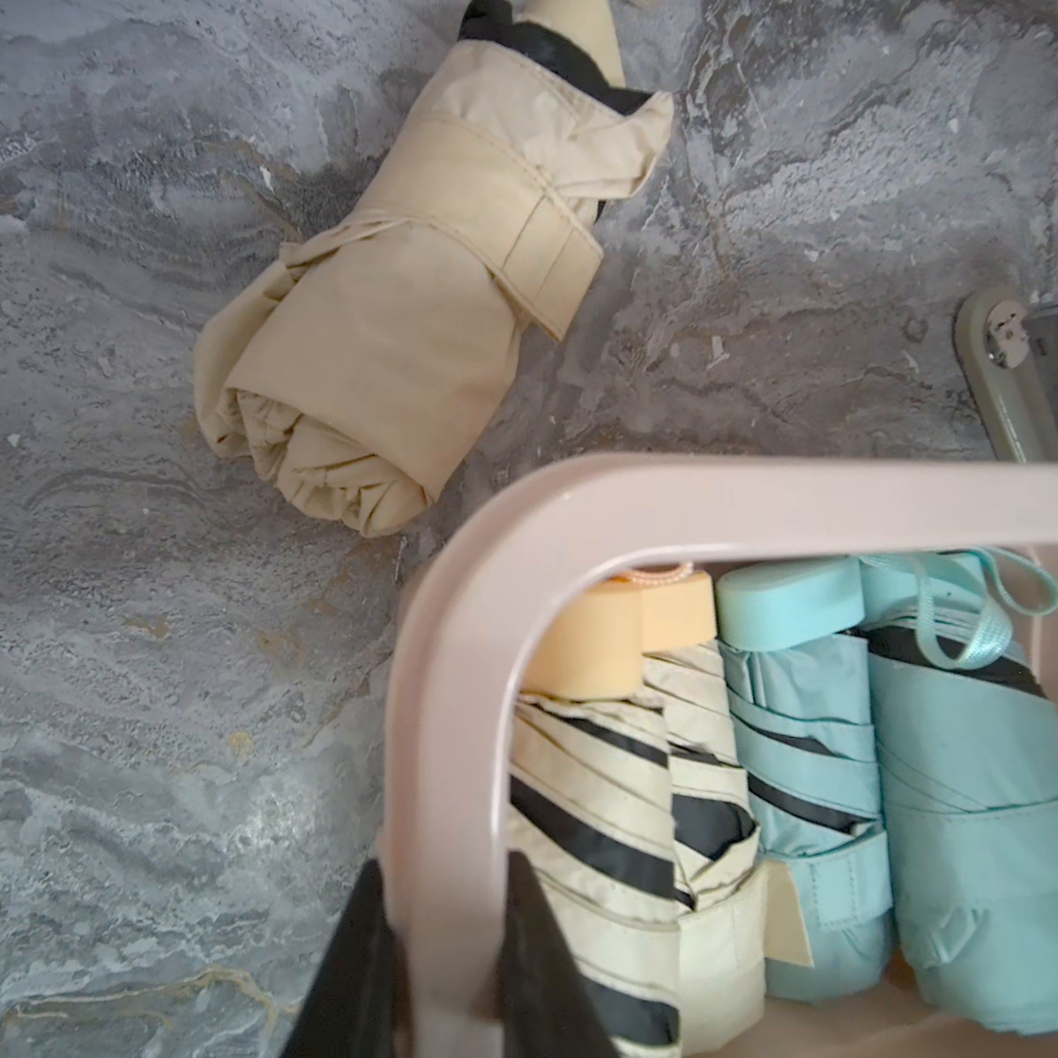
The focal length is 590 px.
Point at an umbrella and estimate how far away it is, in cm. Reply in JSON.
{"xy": [356, 361], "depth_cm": 14.8}
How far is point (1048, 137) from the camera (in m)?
0.273
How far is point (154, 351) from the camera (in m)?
0.188
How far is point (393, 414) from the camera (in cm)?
15.1
